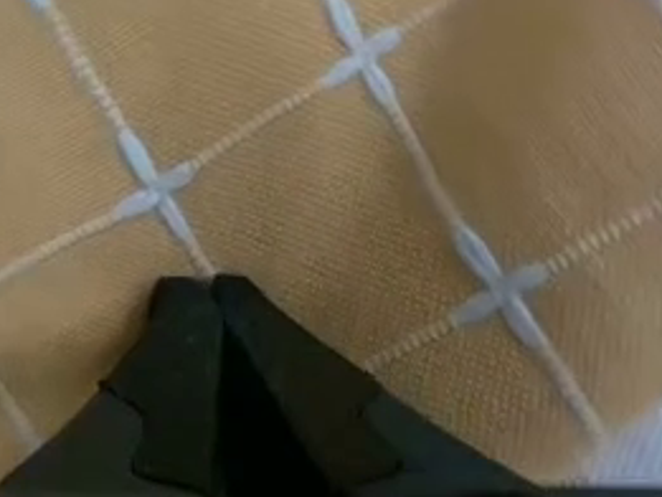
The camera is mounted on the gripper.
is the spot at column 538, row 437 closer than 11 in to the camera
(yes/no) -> Yes.
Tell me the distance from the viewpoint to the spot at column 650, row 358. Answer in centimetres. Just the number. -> 11.0
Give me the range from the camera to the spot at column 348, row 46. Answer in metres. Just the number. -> 0.110
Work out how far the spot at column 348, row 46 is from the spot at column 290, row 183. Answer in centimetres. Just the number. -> 2.0
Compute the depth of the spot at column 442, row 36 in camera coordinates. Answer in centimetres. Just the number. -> 11.2
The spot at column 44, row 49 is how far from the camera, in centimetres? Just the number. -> 10.6
